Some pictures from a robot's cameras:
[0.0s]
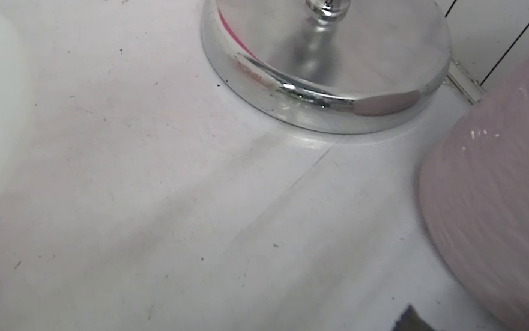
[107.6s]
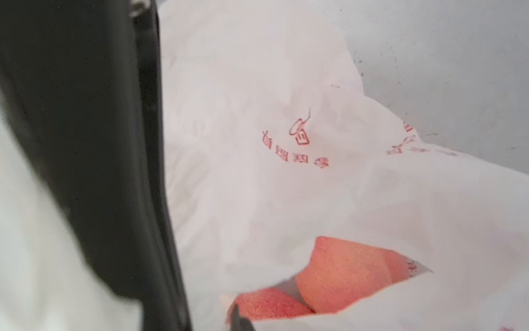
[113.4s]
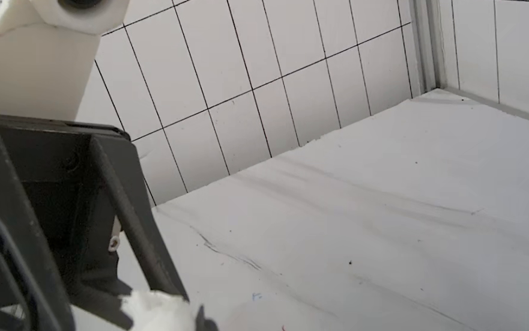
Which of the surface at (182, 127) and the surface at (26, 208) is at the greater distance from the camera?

The surface at (182, 127)

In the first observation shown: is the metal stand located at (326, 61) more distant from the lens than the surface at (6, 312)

Yes

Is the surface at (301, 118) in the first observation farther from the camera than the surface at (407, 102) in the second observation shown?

No

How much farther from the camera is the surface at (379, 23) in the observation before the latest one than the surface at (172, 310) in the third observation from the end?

18.1 centimeters

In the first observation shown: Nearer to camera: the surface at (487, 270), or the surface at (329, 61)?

The surface at (487, 270)

